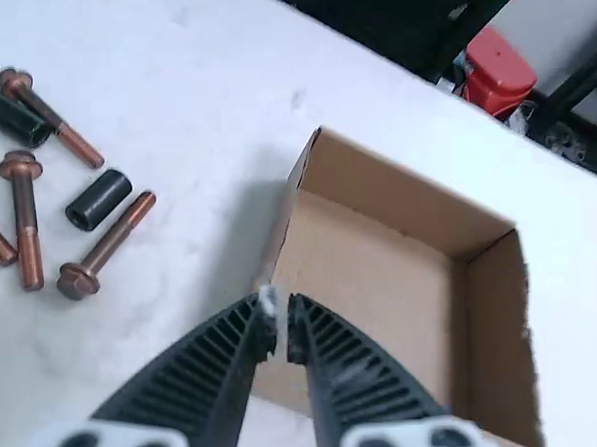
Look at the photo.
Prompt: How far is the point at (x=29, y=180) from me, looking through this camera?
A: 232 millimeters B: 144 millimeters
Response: A

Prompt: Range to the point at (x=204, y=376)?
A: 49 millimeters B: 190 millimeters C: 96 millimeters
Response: C

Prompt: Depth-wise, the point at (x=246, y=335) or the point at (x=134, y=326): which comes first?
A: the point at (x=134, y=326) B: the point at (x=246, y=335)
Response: B

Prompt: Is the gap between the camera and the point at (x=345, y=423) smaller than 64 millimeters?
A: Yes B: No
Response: B

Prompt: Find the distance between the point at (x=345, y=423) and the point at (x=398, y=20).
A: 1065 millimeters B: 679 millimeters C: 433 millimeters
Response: B

